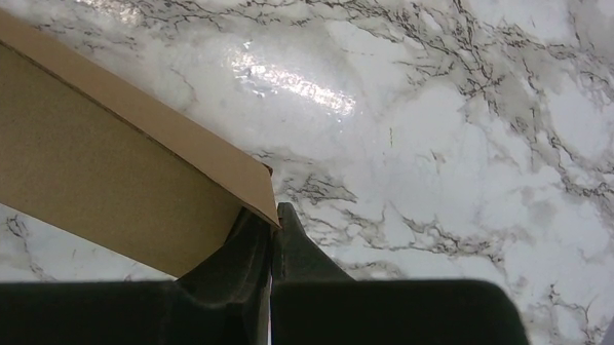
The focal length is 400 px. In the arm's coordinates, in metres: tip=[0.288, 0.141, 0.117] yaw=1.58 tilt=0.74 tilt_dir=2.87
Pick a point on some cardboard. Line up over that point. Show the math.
Cardboard: pixel (64, 143)
Going straight down, the gripper lands at: (239, 163)
Offset right in the image ≈ -0.070 m
Offset up in the image ≈ 0.027 m
Image right, in the arm's axes = (cos(yaw), sin(yaw)) = (cos(1.58), sin(1.58)) = (-0.009, 1.000)
Image up, in the arm's axes = (-sin(yaw), cos(yaw)) = (-1.000, -0.009)
Move = offset right × image right + offset up × image up = -0.070 × (-0.009, 1.000) + 0.027 × (-1.000, -0.009) = (-0.026, -0.070) m
Goal = tip + move = (0.288, 0.141) + (-0.026, -0.070) = (0.262, 0.071) m
Distance to move = √((-0.026)² + (-0.070)²) = 0.075 m
Lined up before moving (within 0.02 m)? 0.075 ≥ 0.02, so no
